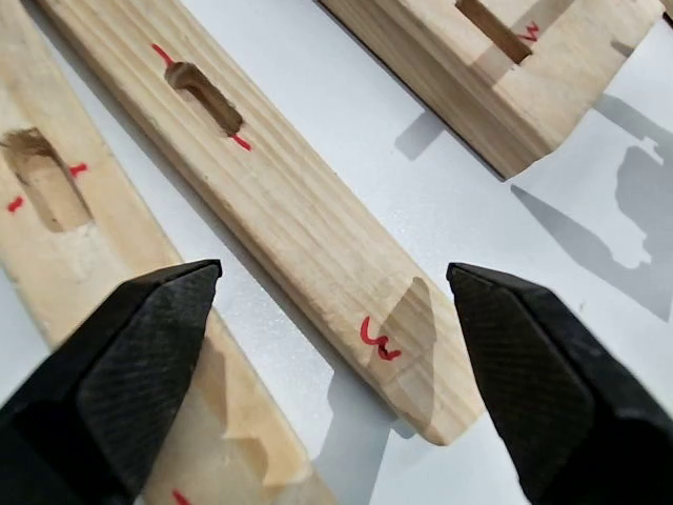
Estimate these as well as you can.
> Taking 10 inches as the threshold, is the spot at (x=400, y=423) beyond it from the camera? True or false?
false
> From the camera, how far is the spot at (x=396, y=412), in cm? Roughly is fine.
From the viewpoint of this photo, the spot at (x=396, y=412) is 10 centimetres away.
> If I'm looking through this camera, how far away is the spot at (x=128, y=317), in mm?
In this image, the depth of the spot at (x=128, y=317) is roughly 60 millimetres.
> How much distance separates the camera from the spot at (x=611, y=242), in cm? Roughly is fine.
The spot at (x=611, y=242) has a depth from the camera of 16 centimetres.
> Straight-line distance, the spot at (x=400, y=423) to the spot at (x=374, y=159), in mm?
Taking depth into account, the spot at (x=400, y=423) and the spot at (x=374, y=159) are 105 millimetres apart.
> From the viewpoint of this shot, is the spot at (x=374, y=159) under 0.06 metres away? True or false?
false
